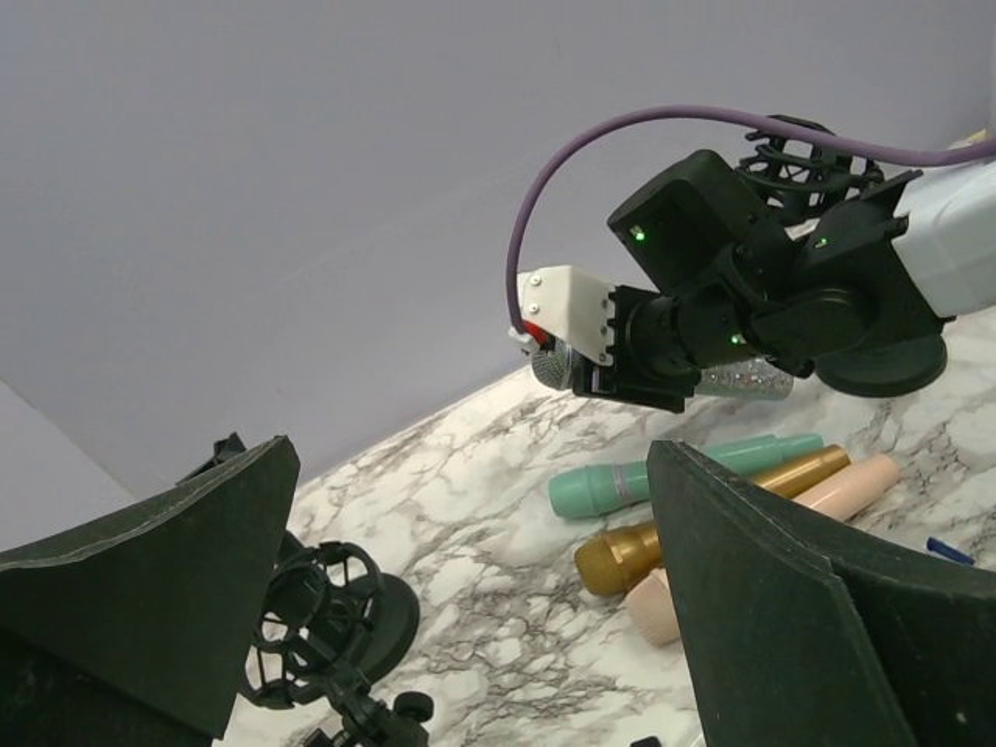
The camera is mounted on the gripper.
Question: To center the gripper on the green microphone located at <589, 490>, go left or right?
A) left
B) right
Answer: B

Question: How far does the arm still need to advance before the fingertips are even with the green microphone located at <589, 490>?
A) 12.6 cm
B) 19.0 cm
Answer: B

